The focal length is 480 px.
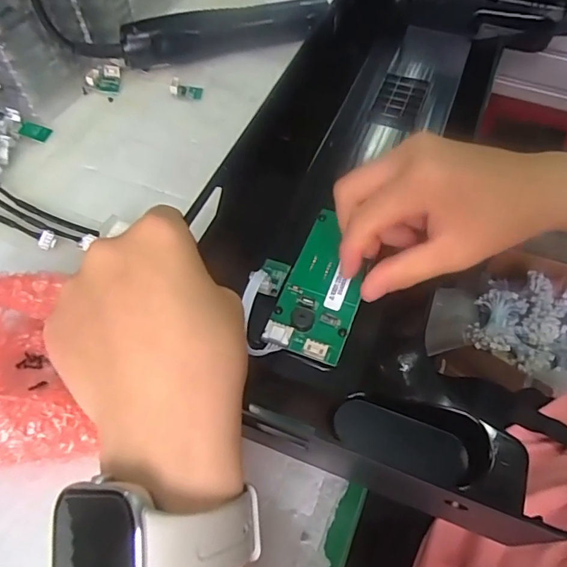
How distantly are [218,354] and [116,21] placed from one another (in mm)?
414

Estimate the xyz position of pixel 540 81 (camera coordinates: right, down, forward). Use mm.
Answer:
(291, -228, 537)

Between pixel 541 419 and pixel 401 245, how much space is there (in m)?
0.232

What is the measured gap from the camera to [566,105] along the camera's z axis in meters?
0.541

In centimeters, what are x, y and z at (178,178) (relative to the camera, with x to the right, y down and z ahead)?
(-8.0, -8.1, 36.5)

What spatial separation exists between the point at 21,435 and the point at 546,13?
0.544 m

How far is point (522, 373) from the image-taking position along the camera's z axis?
0.864 metres

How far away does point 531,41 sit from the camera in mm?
447

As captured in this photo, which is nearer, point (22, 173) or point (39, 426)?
point (39, 426)

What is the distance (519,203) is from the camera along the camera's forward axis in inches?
9.62

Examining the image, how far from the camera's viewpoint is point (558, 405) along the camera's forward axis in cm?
41.8

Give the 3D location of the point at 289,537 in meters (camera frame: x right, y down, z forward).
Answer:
(0.003, 0.120, 0.225)

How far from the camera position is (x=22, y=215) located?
329 mm

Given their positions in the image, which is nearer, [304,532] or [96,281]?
[96,281]

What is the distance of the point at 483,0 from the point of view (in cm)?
47.0

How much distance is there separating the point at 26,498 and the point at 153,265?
0.493ft

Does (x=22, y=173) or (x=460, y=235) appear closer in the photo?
(x=460, y=235)

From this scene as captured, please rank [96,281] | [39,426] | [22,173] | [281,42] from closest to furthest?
[96,281]
[39,426]
[22,173]
[281,42]

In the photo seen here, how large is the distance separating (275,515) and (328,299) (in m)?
0.124

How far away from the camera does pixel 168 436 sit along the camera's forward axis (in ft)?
0.511

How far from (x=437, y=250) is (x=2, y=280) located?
23.1 centimetres

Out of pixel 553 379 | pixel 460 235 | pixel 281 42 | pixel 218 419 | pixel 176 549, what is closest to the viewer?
pixel 176 549

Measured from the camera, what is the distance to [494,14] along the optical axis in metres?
0.469
